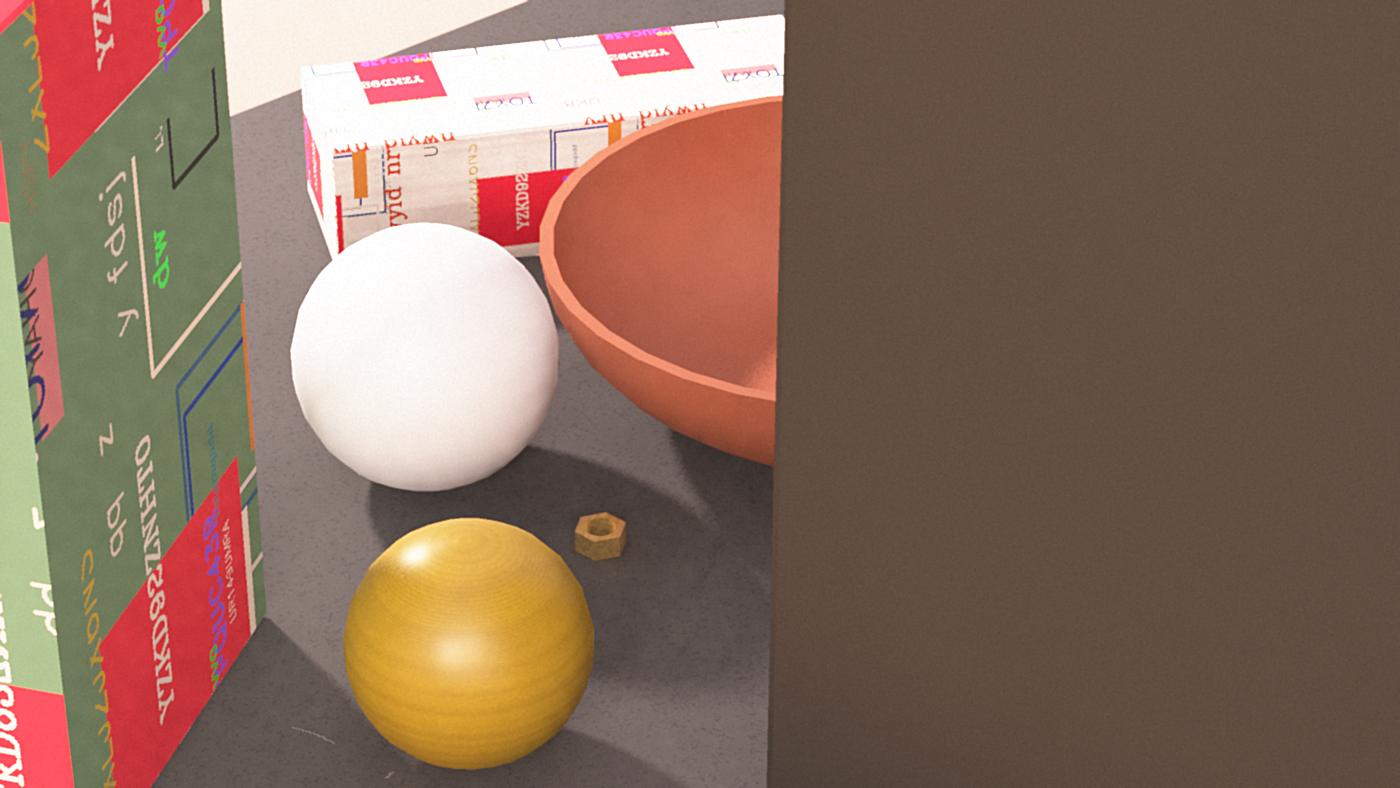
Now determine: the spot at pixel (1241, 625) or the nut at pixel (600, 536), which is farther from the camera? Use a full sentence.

In this photo, of the spot at pixel (1241, 625) and the nut at pixel (600, 536), the more distant one is the nut at pixel (600, 536).

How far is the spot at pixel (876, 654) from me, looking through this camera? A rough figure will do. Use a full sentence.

From where the picture was taken, the spot at pixel (876, 654) is about 20 inches away.

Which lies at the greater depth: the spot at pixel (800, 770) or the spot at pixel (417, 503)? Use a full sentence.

Of the spot at pixel (800, 770) and the spot at pixel (417, 503), the more distant from the viewpoint is the spot at pixel (417, 503).

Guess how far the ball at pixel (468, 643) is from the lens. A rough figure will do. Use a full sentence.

Along the camera's viewing axis, the ball at pixel (468, 643) is 24 inches out.

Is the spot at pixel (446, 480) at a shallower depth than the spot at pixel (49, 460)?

No

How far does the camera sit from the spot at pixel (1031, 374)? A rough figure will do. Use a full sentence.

The range from the camera to the spot at pixel (1031, 374) is 18 inches.

